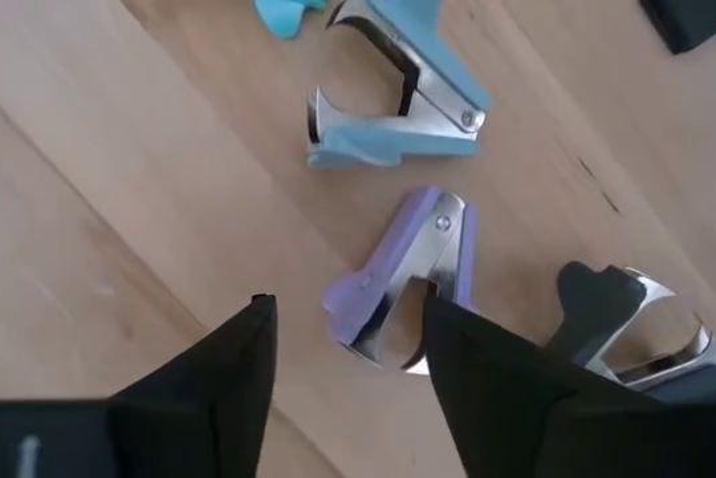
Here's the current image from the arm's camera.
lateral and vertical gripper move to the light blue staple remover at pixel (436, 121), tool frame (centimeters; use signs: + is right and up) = [2.5, 4.6]
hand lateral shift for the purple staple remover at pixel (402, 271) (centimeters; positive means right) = 1.5
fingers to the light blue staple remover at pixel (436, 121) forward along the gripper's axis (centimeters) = 3.1
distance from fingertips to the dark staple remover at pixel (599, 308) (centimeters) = 7.9
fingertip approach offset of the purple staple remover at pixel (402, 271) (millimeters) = 18
